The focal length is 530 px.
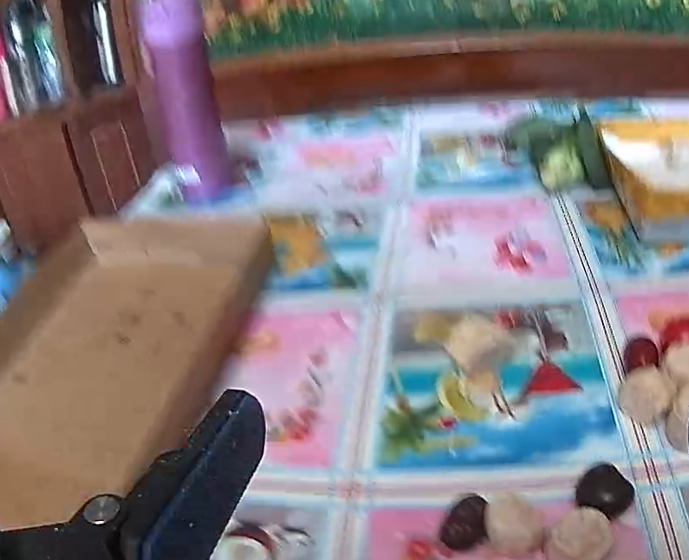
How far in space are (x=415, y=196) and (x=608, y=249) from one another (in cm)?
18.6

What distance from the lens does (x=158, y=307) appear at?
1.293 feet

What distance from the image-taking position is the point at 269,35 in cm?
132.9

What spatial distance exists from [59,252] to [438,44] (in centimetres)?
106.9

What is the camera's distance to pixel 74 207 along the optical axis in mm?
1492

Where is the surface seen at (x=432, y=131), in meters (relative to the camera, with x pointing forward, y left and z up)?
(0.591, -0.097, 0.171)

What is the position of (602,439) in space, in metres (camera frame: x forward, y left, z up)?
(0.236, -0.125, -0.083)

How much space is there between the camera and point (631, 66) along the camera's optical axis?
1140 millimetres

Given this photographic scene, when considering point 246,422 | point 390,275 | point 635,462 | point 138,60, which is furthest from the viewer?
point 138,60

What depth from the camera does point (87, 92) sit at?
4.733 ft

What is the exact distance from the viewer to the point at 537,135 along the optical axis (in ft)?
1.602

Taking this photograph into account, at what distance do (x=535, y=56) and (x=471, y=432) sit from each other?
3.886 feet

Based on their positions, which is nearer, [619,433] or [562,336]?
[619,433]

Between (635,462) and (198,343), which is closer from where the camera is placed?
(635,462)

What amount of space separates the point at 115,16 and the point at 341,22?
674mm

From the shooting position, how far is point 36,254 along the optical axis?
1531 millimetres

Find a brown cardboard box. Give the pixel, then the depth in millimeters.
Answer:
(82, 361), 354 millimeters

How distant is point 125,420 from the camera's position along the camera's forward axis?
0.989 feet
